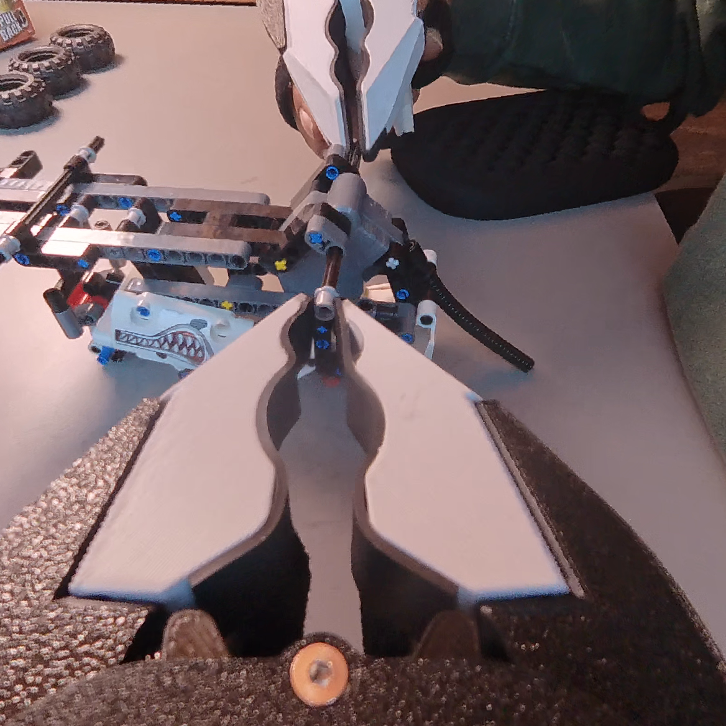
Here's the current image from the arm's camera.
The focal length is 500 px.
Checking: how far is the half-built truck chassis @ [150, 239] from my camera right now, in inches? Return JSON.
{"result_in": 7.2}
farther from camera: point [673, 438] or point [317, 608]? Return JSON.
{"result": "point [673, 438]"}
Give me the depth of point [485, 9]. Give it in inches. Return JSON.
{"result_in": 12.2}
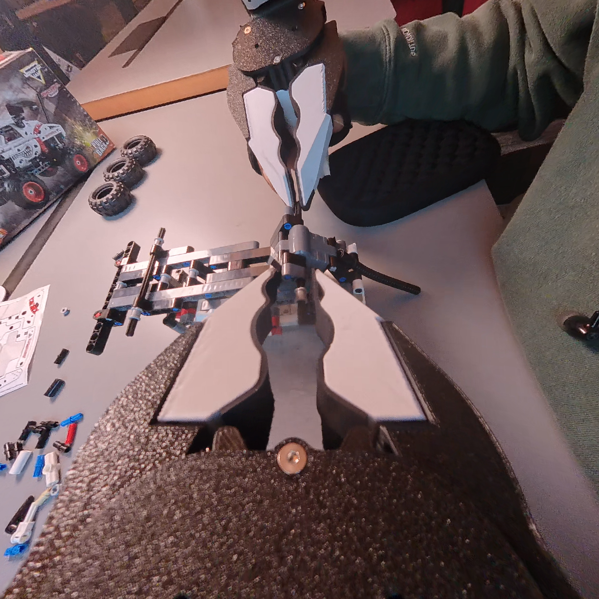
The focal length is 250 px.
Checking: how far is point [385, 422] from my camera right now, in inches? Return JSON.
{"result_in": 2.5}
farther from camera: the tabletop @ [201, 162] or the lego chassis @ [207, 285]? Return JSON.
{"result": "tabletop"}
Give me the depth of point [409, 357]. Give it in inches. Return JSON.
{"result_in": 3.2}
